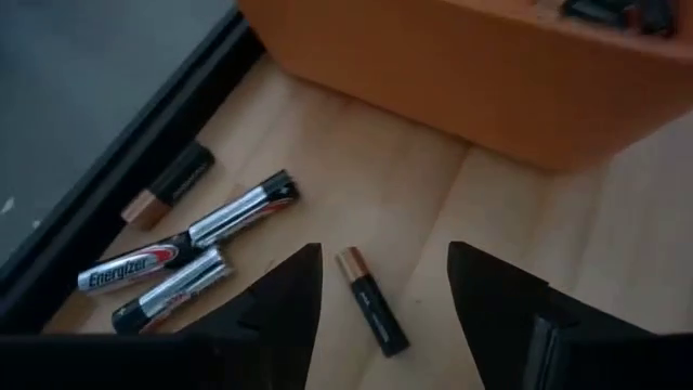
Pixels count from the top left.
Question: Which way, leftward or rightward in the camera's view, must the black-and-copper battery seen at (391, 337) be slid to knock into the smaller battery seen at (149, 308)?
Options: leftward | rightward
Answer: leftward

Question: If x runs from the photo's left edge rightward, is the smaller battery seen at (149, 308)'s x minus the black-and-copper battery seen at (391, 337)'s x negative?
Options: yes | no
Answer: yes

